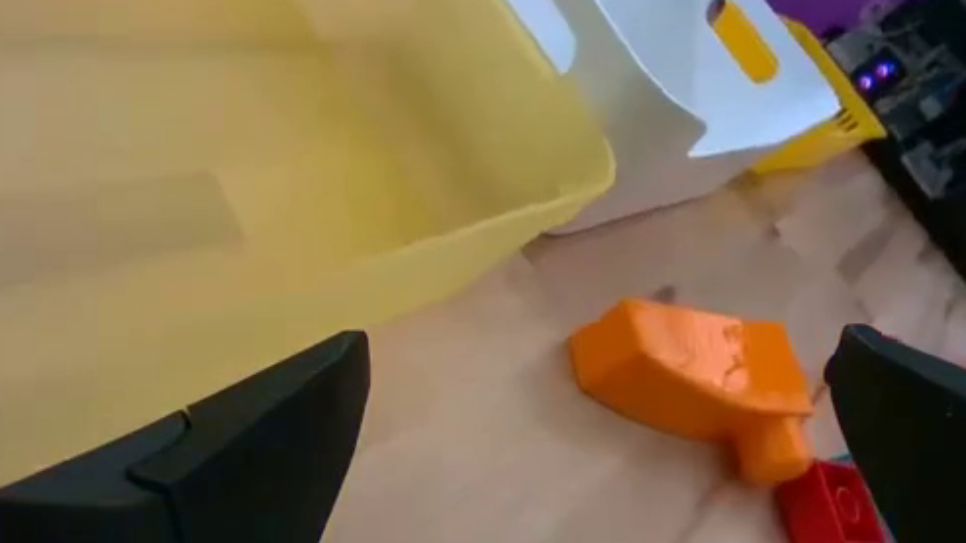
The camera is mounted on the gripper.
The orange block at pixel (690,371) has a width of 49 mm.
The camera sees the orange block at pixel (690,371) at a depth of 211 mm.
